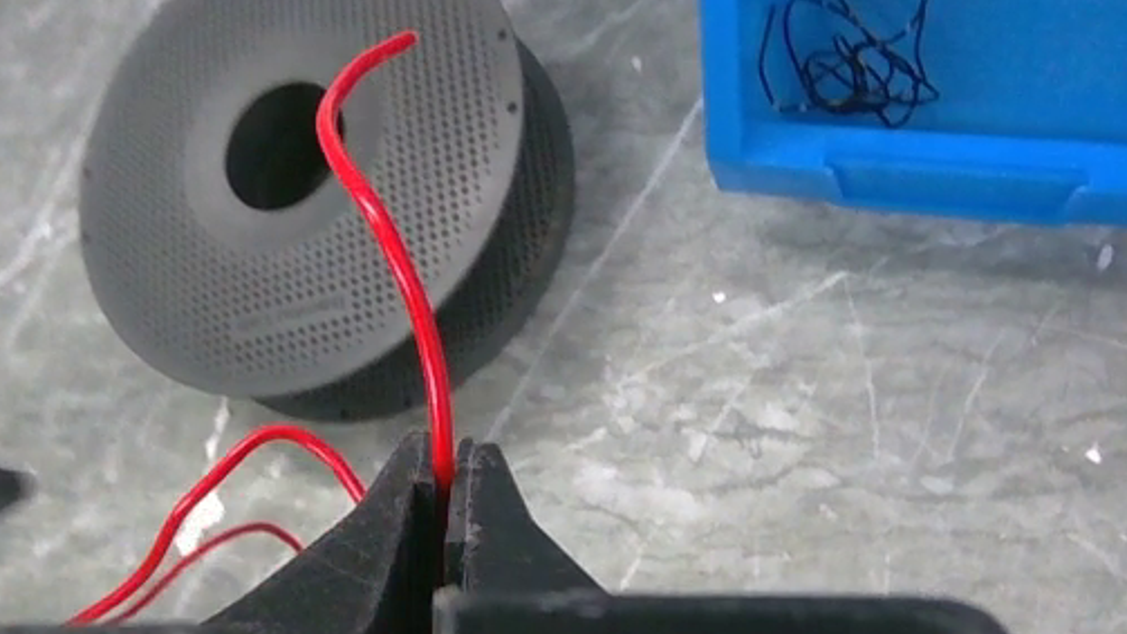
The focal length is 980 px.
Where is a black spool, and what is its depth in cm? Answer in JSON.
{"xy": [229, 254], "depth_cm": 37.6}
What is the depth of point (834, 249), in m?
0.360
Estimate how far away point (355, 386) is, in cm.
39.3
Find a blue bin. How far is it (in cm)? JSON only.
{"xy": [1121, 41], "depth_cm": 33.7}
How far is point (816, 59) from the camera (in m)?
0.354
